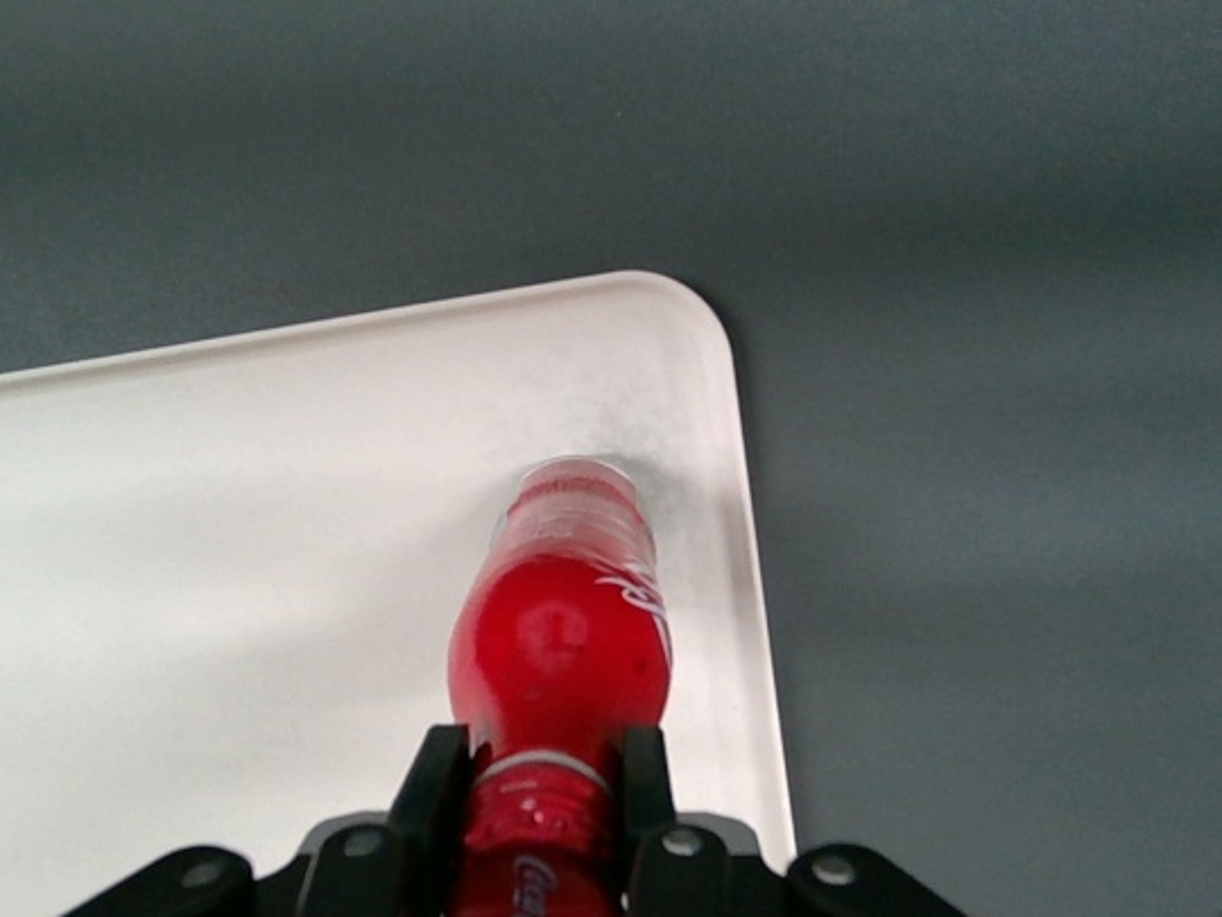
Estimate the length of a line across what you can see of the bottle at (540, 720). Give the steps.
Actual size ≈ 3.8 cm
Opposite edges: (457, 720), (656, 722)
Size in the image = √((656 − 457)² + (722 − 720)²) = 199 px
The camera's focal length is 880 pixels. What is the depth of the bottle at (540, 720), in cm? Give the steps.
Distance from the camera = focal length × actual size ÷ size in the image = 880 × 3.8 ÷ 199 = 16.8 cm
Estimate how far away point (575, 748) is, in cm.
14.4
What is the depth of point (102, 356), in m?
0.316
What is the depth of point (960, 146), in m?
0.292
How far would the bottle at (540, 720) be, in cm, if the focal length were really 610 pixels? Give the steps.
Distance from the camera = focal length × actual size ÷ size in the image = 610 × 3.8 ÷ 199 = 11.6 cm
